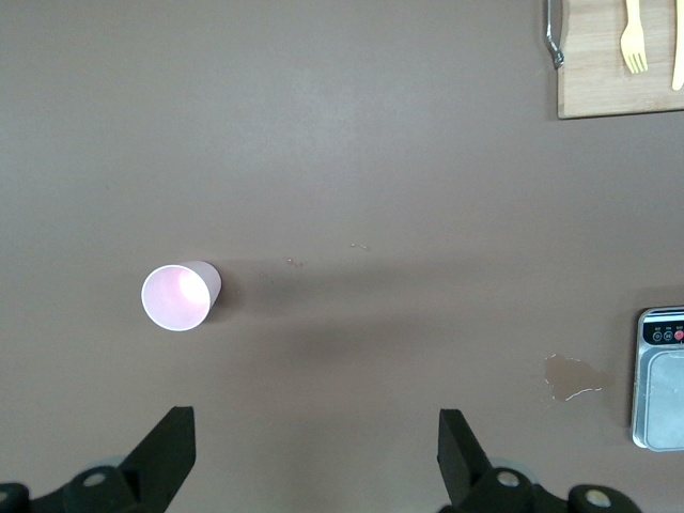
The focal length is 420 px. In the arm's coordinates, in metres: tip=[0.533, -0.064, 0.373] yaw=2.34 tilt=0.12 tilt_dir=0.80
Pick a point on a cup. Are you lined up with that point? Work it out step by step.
Cup: pixel (179, 294)
Where the gripper would land: (335, 248)
Gap right in the image ≈ -0.197 m
Gap up in the image ≈ -0.049 m
Image right, in the arm's axes = (cos(yaw), sin(yaw)) = (cos(2.34), sin(2.34)) = (-0.696, 0.718)
Image up, in the arm's axes = (-sin(yaw), cos(yaw)) = (-0.718, -0.696)
Move = gap right * image right + gap up * image up = -0.197 * (-0.696, 0.718) + (-0.049) * (-0.718, -0.696) = (0.172, -0.107) m
Goal = tip + move = (0.533, -0.064) + (0.172, -0.107) = (0.705, -0.171) m
Distance to move = sqrt(0.172^2 + (-0.107)^2) = 0.203 m
Lined up (within 0.02 m)? 0.203 >= 0.02, so no
